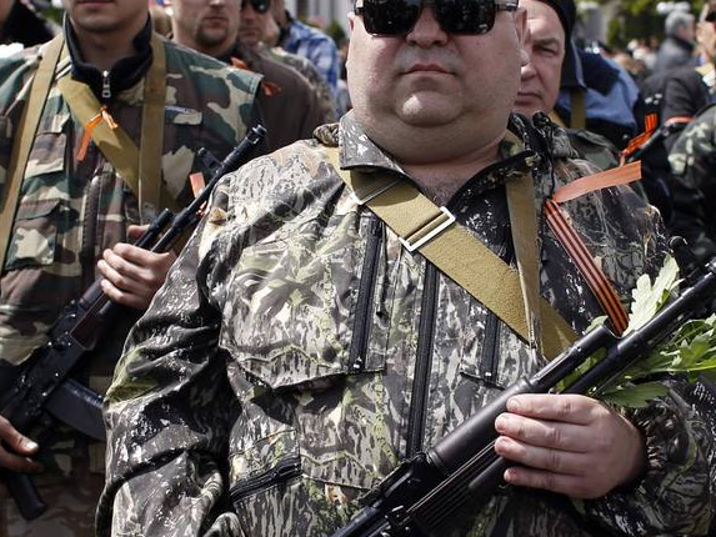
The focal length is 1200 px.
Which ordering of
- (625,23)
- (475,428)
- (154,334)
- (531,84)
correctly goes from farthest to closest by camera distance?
1. (625,23)
2. (531,84)
3. (154,334)
4. (475,428)

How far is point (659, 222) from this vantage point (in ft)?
7.37

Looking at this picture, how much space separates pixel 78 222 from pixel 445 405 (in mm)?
1513

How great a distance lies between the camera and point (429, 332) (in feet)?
6.57

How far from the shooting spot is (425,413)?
1.97 meters

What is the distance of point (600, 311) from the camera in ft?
6.87

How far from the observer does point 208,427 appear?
2170mm

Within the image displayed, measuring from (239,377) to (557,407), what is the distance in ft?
1.89

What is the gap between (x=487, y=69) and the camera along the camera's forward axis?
6.82ft

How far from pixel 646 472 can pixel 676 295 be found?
0.99 ft

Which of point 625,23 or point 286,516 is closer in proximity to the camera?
point 286,516

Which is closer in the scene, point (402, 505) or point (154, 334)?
point (402, 505)

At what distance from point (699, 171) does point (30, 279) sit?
260 centimetres

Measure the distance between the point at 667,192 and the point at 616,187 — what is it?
2154 mm

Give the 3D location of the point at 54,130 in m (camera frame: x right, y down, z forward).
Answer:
(-0.79, -0.36, 3.20)

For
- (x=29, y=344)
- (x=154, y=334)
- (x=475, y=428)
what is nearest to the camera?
(x=475, y=428)

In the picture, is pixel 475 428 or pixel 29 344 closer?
pixel 475 428

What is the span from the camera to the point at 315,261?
207 cm

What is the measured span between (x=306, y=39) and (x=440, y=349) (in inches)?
246

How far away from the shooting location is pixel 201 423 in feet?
7.11

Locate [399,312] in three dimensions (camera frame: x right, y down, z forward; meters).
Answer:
(0.07, 0.08, 2.02)

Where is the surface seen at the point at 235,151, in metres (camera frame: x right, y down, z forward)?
(-0.30, -0.29, 3.01)

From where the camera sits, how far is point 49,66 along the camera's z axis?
3.31 metres
